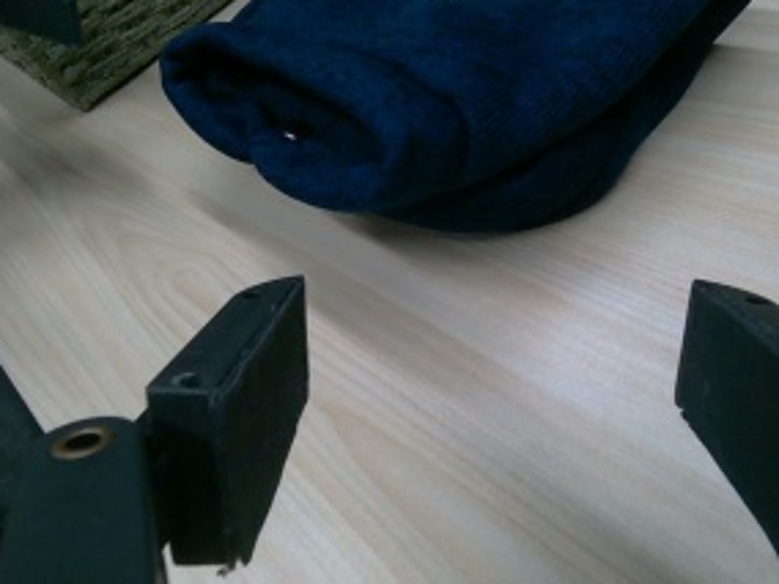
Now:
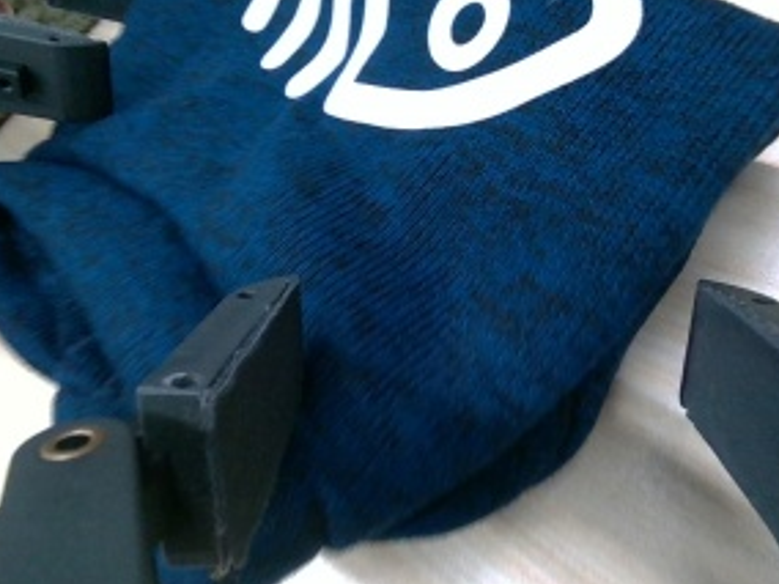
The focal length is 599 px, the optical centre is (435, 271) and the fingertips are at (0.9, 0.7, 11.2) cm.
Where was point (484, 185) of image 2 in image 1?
[562, 7]
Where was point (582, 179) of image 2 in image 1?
out of view
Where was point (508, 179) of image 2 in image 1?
[578, 1]
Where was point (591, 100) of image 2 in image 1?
out of view
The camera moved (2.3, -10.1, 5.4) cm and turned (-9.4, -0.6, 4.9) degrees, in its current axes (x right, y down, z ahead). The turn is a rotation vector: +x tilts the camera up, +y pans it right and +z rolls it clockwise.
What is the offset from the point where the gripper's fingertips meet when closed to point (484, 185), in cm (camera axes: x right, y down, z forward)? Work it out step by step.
Same point in image 1: (562, 7)
Lens distortion: small
Without the rotation = (562, 7) rotated by (9.4, 0.6, -4.9) degrees = (551, -133)
Shift in y = -133 - 185 = -318 px
Pixels from centre = -133 - 271 = -404 px
Depth = (focal length × move down - pixels from centre × move ahead) / shift = (599 × (-10.1) - (-404) × 5.4) / (-318) = (-6049.9 - (-2181.6)) / (-318) = -3868.3 / (-318) = 12.2 cm
Right of the camera = (x - centre x) × depth / focal length = (484 - 435) × 12.2 / 599 = 1.0 cm
Down from the camera = (y - centre y) × depth / focal length = (185 - 271) × 12.2 / 599 = -1.8 cm
Offset = (right, down, depth) - fingertips = (1.0, -1.8, 12.2) - (0.9, 0.7, 11.2) = (0.1, -2.5, 1.0) cm
If I closed now, would that point be between the fingertips? no
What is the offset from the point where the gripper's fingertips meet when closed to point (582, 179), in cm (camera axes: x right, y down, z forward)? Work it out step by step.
Same point in image 1: out of view, so can't triangulate
Depth ≈ 11.4 cm
Right of the camera = (x - centre x) × depth / focal length = (582 - 435) × 11.4 / 599 = 2.8 cm
Down from the camera = (y - centre y) × depth / focal length = (179 - 271) × 11.4 / 599 = -1.8 cm
Offset = (right, down, depth) - fingertips = (2.8, -1.8, 11.4) - (0.9, 0.7, 11.2) = (1.9, -2.5, 0.2) cm
If I closed now, would that point be between the fingertips? no
